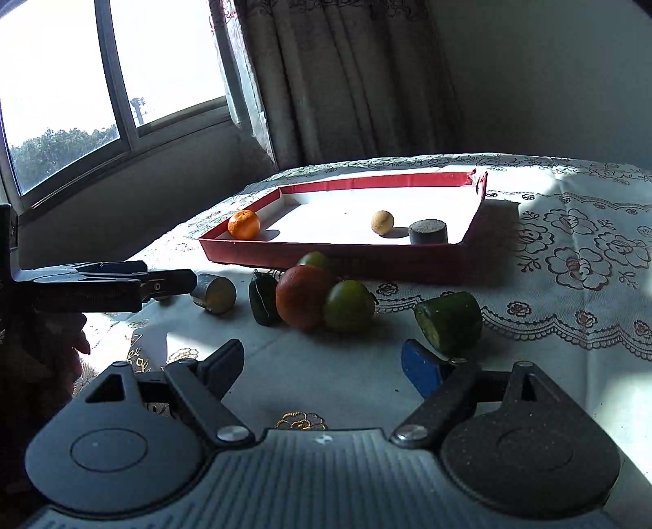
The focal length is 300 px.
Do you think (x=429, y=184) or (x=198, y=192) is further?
(x=198, y=192)

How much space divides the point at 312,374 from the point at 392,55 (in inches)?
47.90

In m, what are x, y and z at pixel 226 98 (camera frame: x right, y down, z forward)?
(-0.310, -0.558, 0.839)

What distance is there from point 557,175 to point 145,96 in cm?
114.2

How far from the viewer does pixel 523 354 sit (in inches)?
5.74

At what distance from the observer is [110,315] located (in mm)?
324

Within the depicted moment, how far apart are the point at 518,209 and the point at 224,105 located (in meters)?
0.949

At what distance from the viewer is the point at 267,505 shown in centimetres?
3.8

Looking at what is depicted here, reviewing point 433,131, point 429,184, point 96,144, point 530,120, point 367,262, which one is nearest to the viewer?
point 367,262

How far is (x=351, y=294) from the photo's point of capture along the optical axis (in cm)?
19.9

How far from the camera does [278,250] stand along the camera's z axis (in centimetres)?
29.5

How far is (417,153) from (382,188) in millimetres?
885

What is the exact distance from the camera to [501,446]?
0.046m

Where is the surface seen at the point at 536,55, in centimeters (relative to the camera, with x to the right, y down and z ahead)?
(79.0, -79.9, 69.4)

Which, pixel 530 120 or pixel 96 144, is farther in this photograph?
pixel 530 120

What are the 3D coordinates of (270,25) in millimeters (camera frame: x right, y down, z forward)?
(-153, -720, 670)

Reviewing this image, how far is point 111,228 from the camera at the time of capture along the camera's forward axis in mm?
827

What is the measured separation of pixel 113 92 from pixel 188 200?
1.611 feet

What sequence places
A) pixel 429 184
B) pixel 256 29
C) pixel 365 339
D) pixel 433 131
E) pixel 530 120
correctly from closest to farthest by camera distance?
pixel 365 339
pixel 429 184
pixel 256 29
pixel 530 120
pixel 433 131

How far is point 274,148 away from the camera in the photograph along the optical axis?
83.2cm

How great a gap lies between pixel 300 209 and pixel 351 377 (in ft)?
1.098

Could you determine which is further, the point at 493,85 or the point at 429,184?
the point at 493,85

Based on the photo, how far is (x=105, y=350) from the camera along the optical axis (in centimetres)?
25.4
